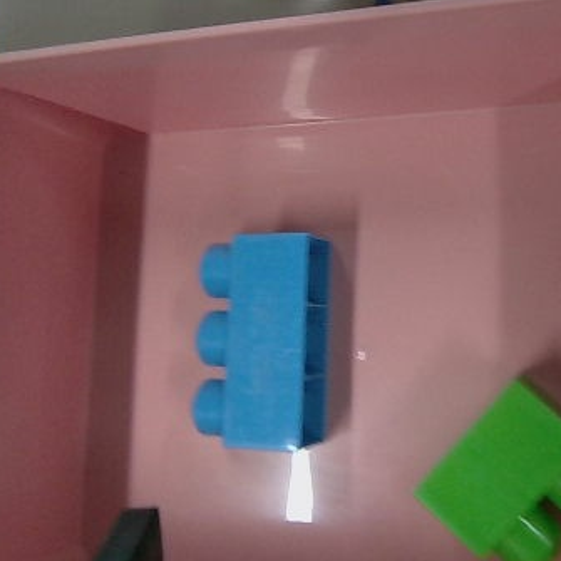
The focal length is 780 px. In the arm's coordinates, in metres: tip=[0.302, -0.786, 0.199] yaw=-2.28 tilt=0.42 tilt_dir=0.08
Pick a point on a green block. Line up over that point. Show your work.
Green block: pixel (521, 459)
Where the gripper would land: (493, 452)
Gap right in the image ≈ 0.011 m
Gap up in the image ≈ -0.002 m
Image right, in the arm's axes = (cos(yaw), sin(yaw)) = (cos(-2.28), sin(-2.28)) = (-0.651, -0.759)
Image up, in the arm's axes = (-sin(yaw), cos(yaw)) = (0.759, -0.651)
Move = gap right * image right + gap up * image up = 0.011 * (-0.651, -0.759) + (-0.002) * (0.759, -0.651) = (-0.009, -0.007) m
Target = tip + move = (0.302, -0.786) + (-0.009, -0.007) = (0.293, -0.793) m
Distance to move = sqrt((-0.009)^2 + (-0.007)^2) = 0.011 m
Lined up before the move (within 0.02 m)? 0.011 < 0.02, so yes
